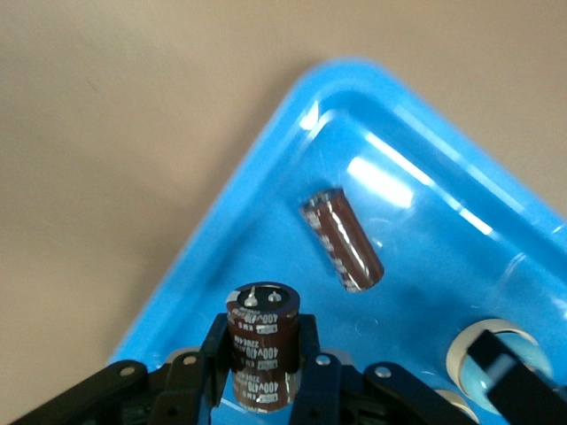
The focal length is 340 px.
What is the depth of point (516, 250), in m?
0.237
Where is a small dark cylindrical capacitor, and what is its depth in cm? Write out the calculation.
Pixel: (328, 212)
Edge pixels: (318, 193), (367, 287)
Span in the image = sqrt((367 - 318)^2 + (287 - 193)^2) = 106 px
Real span ≈ 6.5 cm
Depth = focal length * real span / span in the image = 340 * 6.5 / 106 = 20.8 cm
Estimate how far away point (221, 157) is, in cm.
21.2
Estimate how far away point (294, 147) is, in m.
0.194
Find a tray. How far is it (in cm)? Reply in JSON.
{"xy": [469, 247], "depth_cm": 23.5}
